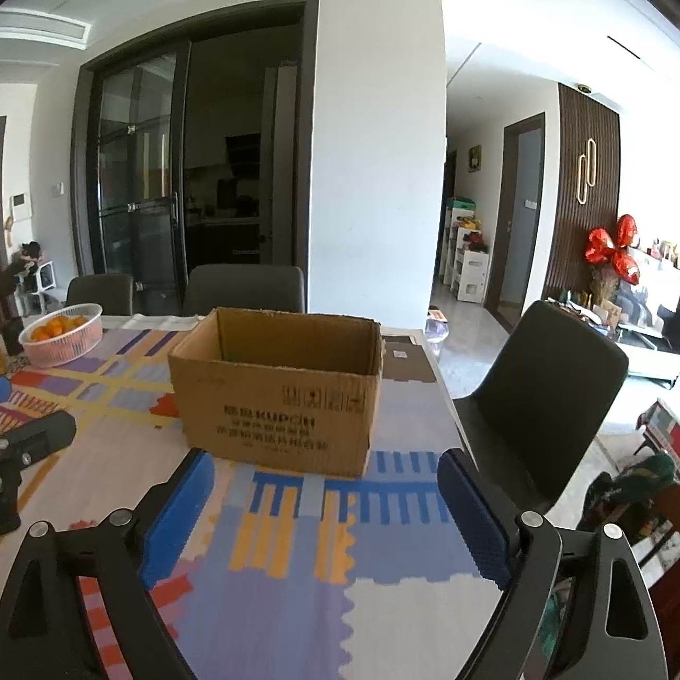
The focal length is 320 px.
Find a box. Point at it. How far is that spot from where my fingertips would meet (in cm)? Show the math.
Where the fingertips would meet: pixel (328, 449), depth ~ 12.9 cm
Box: pixel (270, 388), depth ~ 32.0 cm
Forward = object depth - fingertip depth = 32.0 - 12.9 = 19.1 cm
Right of the fingertips ~ -5.7 cm
Down from the fingertips ~ -0.8 cm
Total distance = sqrt(forward**2 + right**2 + down**2) = sqrt(19.1**2 + (-5.7)**2 + (-0.8)**2) = 19.9 cm
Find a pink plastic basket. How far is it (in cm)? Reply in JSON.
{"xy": [52, 352], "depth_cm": 54.6}
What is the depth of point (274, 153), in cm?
140.8
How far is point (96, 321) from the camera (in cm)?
64.8
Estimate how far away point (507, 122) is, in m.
2.28
